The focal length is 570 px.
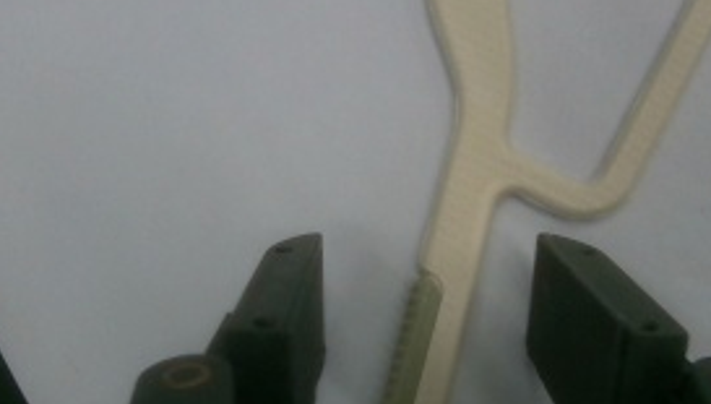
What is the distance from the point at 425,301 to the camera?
108mm

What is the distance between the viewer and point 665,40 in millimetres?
118

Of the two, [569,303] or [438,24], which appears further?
[438,24]

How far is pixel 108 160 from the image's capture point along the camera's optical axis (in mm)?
124

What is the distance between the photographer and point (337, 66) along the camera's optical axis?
12.4 cm

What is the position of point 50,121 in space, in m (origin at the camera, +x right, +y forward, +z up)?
(-0.067, 0.127, 0.017)

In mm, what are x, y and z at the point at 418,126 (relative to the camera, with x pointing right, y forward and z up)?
(13, 119, 16)

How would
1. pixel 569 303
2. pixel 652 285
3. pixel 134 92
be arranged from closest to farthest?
pixel 569 303
pixel 652 285
pixel 134 92

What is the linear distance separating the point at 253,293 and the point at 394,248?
0.139ft

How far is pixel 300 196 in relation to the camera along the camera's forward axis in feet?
0.387

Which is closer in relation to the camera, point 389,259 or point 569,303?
point 569,303

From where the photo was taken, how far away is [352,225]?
0.115m

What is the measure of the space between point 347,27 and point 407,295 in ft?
0.195

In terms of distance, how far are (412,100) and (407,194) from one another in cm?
2.0

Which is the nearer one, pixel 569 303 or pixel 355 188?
pixel 569 303

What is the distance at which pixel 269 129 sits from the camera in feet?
0.400

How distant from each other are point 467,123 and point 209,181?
0.180 feet

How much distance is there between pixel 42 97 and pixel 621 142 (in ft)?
0.407

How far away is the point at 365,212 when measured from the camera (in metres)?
0.116

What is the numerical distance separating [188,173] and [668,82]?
0.101 m

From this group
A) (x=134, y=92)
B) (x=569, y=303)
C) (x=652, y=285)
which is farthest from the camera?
(x=134, y=92)

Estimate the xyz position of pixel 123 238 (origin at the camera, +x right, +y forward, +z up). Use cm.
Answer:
(-4.8, 12.0, -0.8)

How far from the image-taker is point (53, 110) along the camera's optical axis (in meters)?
0.128
